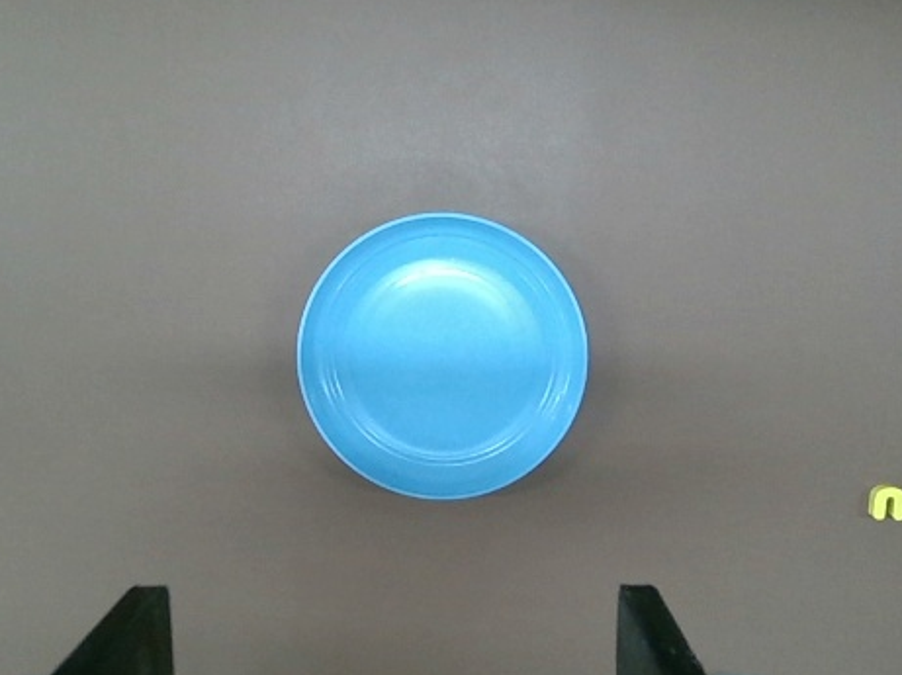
how far left right up down to get on the blue plate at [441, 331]
A rough figure will do. Write numbers in words.
Right one centimetre, then up two centimetres
Project the fingertip-to-blue plate vector onto the approach axis: how long is it? A rough figure will do. Write numbers in words.
Thirty-seven centimetres
